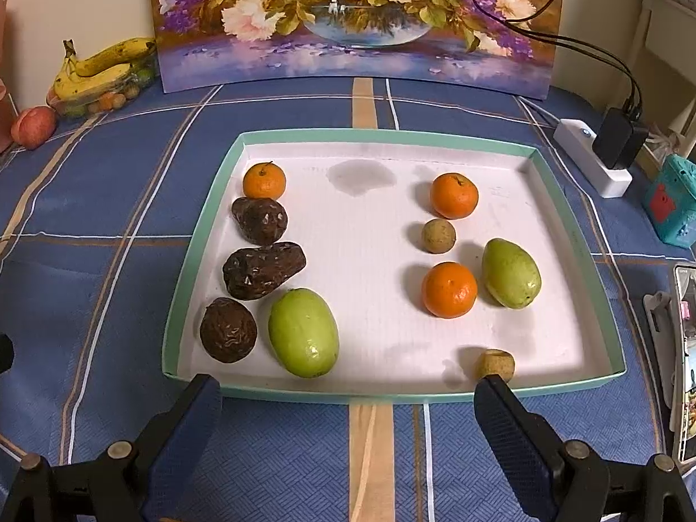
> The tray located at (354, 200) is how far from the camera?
278 millimeters.
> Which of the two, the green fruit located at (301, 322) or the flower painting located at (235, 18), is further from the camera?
The flower painting.
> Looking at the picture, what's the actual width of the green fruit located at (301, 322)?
36 millimeters.
